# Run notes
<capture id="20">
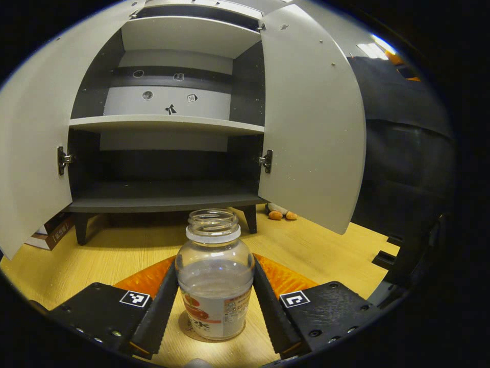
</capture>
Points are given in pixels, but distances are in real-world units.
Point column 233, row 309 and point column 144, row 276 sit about 74 millimetres from each other.
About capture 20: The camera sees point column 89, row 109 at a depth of 223 millimetres.
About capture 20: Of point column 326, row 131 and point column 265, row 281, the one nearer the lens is point column 265, row 281.
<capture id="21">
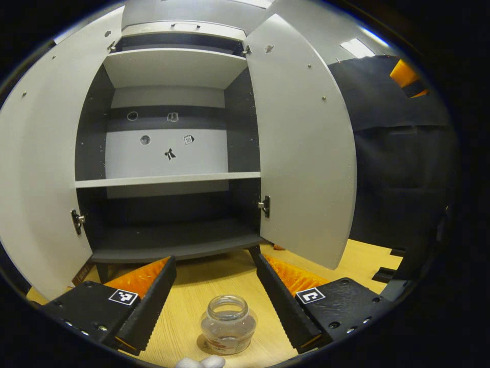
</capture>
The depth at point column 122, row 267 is 329 millimetres.
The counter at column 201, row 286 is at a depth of 330 millimetres.
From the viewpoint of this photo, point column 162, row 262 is 119 millimetres away.
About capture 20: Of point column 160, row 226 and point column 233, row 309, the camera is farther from point column 160, row 226.
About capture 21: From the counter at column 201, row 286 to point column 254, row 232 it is 224 millimetres.
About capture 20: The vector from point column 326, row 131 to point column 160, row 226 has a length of 471 millimetres.
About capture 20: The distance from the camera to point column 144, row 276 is 86 millimetres.
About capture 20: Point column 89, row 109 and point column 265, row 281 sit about 515 millimetres from each other.
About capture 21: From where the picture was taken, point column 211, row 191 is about 588 millimetres away.
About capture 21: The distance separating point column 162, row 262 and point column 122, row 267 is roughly 413 millimetres.
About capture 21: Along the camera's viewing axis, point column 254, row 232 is 445 millimetres out.
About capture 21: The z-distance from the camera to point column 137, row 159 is 470 millimetres.
